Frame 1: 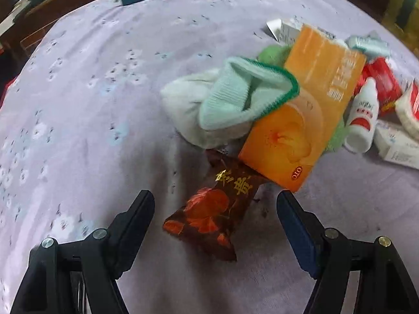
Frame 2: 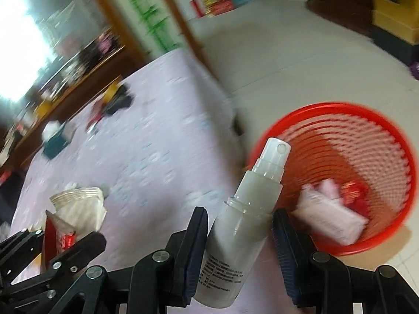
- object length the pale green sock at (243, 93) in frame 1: 5.3 centimetres.
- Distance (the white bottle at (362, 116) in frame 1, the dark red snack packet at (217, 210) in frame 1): 14.4 centimetres.
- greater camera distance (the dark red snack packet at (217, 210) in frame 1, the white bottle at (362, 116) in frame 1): The white bottle.
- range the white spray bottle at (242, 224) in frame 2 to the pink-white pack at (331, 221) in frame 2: 27.0 centimetres.
